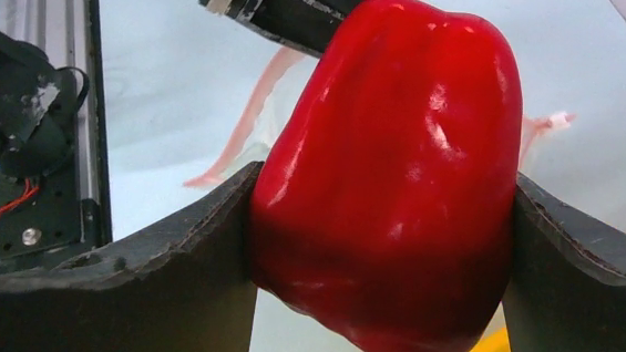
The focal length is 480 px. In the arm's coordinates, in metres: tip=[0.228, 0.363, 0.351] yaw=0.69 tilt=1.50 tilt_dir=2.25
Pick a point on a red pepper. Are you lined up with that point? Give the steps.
Red pepper: pixel (401, 104)
Where the gripper would land if lowered straight down: (380, 171)
Offset right in the picture ≈ 0.000 m
Offset up in the picture ≈ -0.005 m, after correcting for the viewing angle (in raw pixels, the point is above the landing spot)
Picture right, in the arm's axes = (cos(yaw), sin(yaw)) = (cos(0.69), sin(0.69)) = (0.771, 0.637)
Picture up, in the arm's axes = (-sin(yaw), cos(yaw)) = (-0.637, 0.771)
Move = offset right × picture right + offset up × picture up = 0.000 × (0.771, 0.637) + (-0.005) × (-0.637, 0.771) = (0.003, -0.004) m
Target = tip + move = (0.228, 0.363) + (0.003, -0.004) = (0.231, 0.359) m
Distance to move = √(0.003² + (-0.004)²) = 0.005 m
Lined up (within 0.02 m)? 0.005 < 0.02, so yes
